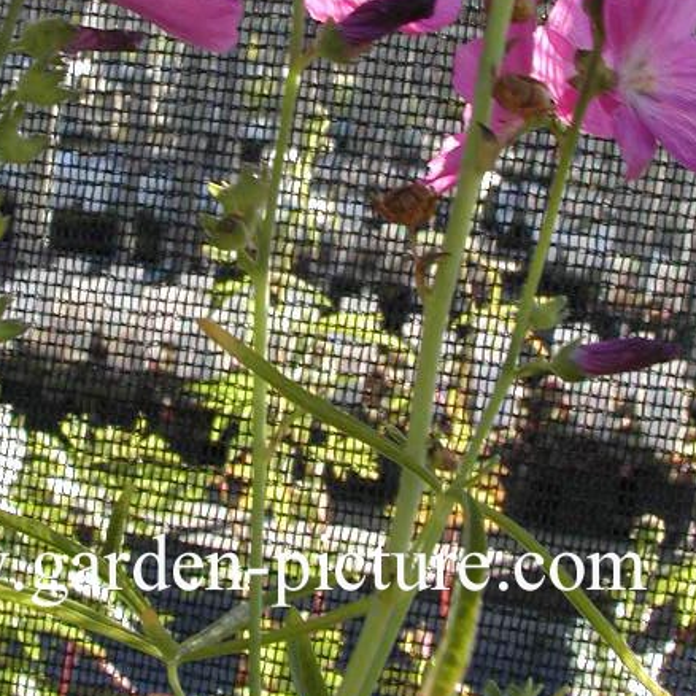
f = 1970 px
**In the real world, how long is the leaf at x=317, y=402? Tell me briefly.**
About 5.2 cm.

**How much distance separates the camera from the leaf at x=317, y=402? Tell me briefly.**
It's roughly 35.2 cm from the lens.

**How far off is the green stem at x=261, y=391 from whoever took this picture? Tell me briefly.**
Depth: 39.0 cm.

